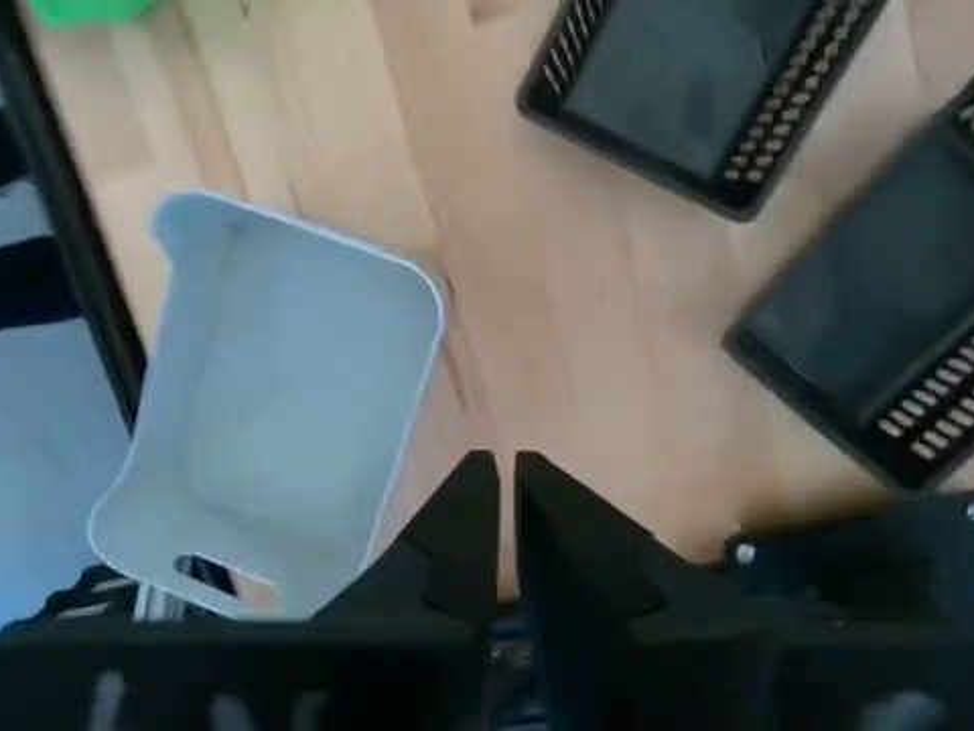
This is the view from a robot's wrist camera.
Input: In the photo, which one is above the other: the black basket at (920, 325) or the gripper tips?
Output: The black basket at (920, 325) appears above the gripper tips in the photo.
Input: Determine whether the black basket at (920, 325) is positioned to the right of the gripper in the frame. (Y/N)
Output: Y
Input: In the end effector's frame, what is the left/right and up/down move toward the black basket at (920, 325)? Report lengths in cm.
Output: Shift 20.3 centimetres right and 3.2 centimetres down.
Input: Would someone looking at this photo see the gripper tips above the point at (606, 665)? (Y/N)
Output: Y.
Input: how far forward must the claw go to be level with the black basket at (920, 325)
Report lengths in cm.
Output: Around 18.7 centimetres forward.
